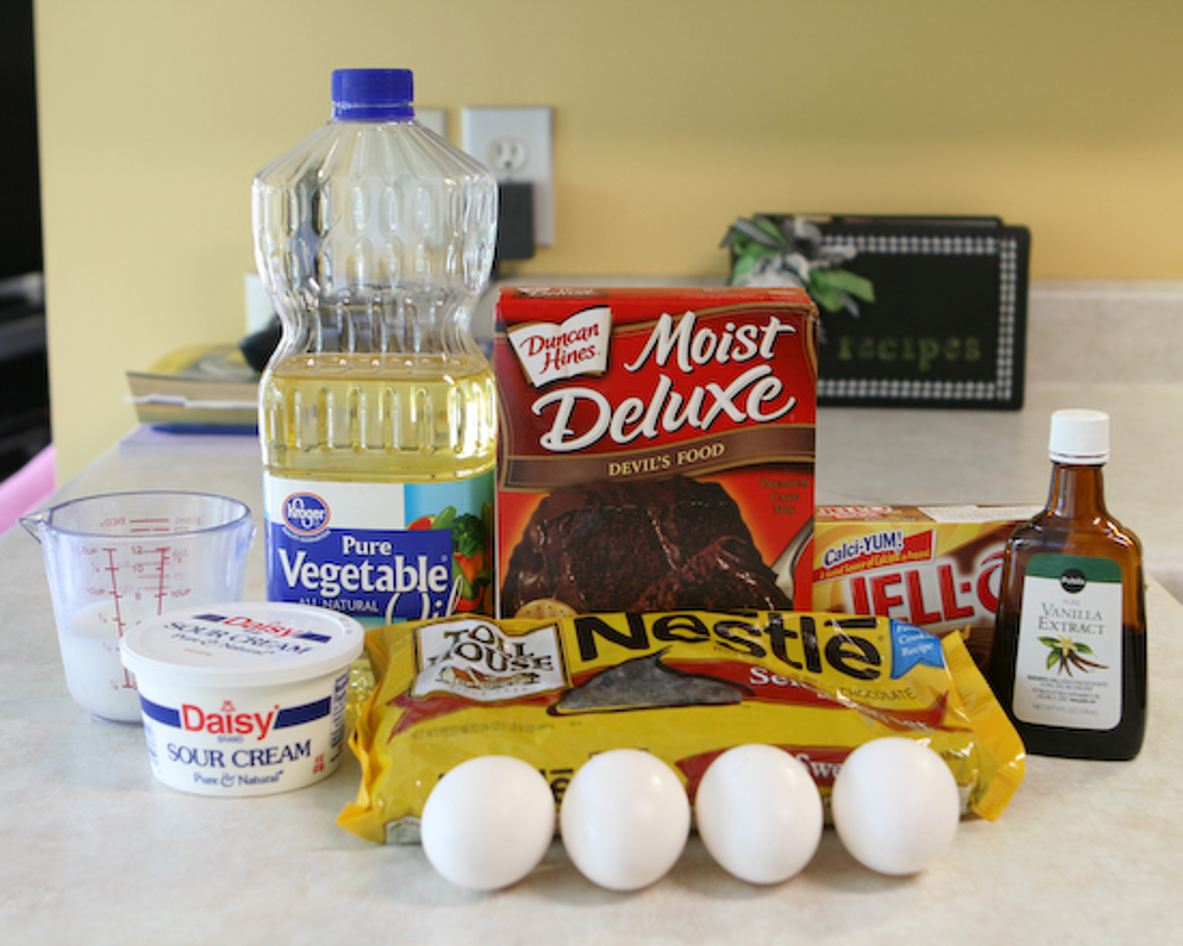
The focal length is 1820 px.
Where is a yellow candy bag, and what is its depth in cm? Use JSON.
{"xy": [667, 701], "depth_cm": 69.8}
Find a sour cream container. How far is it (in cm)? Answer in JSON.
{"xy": [244, 695], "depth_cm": 67.8}
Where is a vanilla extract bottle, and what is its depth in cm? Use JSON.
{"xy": [1072, 613], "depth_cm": 71.4}
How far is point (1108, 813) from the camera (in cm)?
68.6
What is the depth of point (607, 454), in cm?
75.5
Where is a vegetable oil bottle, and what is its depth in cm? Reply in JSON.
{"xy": [377, 362], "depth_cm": 86.9}
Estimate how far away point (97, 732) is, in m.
0.752
